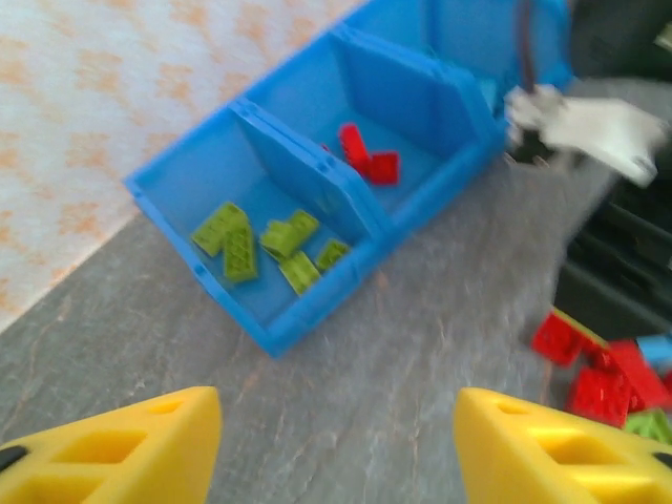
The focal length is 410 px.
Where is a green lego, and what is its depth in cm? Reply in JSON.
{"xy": [334, 249], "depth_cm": 43.6}
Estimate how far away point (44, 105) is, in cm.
46.1
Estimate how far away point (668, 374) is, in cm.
31.2
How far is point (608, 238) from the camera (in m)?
0.204
